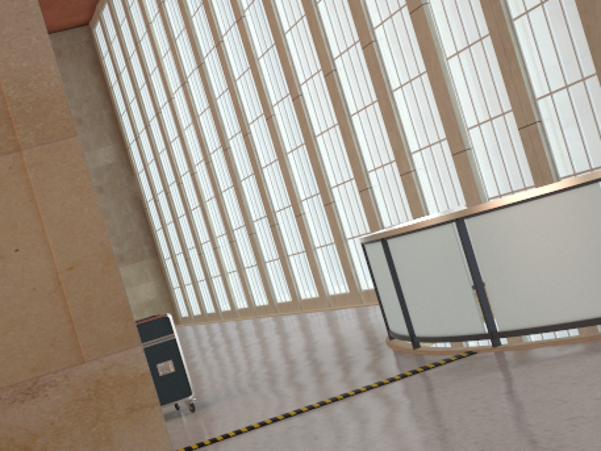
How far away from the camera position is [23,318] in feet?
35.0

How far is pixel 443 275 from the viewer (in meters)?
15.1

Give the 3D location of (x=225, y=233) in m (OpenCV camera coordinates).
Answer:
(-3.26, 0.35, 50.46)

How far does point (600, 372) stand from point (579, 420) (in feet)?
6.04

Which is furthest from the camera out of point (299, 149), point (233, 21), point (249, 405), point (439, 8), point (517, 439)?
point (233, 21)

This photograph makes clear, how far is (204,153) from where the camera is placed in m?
49.5

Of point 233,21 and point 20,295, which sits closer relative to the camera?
point 20,295

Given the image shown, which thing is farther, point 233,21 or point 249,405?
point 233,21

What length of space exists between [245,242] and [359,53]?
57.5 feet

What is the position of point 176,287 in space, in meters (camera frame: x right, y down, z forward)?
(-6.82, 3.41, 63.86)

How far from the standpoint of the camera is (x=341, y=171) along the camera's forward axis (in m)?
35.4

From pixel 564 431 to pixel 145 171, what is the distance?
54.7 metres

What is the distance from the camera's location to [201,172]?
51.5m

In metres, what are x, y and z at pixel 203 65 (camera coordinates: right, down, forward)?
(-3.85, -6.31, 46.07)

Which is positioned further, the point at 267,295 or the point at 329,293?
the point at 267,295

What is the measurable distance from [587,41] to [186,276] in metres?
41.3

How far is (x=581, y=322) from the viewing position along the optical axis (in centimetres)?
1310

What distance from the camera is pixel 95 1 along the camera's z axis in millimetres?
61367

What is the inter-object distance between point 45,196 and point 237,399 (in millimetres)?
7209

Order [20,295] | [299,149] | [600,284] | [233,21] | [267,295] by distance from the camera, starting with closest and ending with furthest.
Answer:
[20,295] < [600,284] < [299,149] < [233,21] < [267,295]

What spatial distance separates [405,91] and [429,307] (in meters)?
14.6

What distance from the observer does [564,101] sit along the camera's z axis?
23.0 m

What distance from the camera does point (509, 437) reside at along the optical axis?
9151 millimetres
